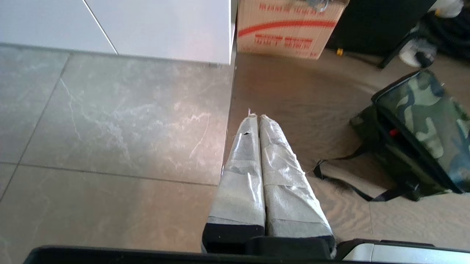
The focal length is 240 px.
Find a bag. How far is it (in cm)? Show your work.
Pixel: (412, 129)
Edge pixels: (401, 78), (402, 195)
Size in pixels = √((402 - 401)² + (195 - 78)²) = 117 px
Real size ≈ 31.6 cm
Distance from the camera = focal length · real size / size in pixels = 240 · 31.6 / 117 = 64.8 cm
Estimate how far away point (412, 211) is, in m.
0.685
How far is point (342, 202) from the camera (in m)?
0.689
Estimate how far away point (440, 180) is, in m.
0.555
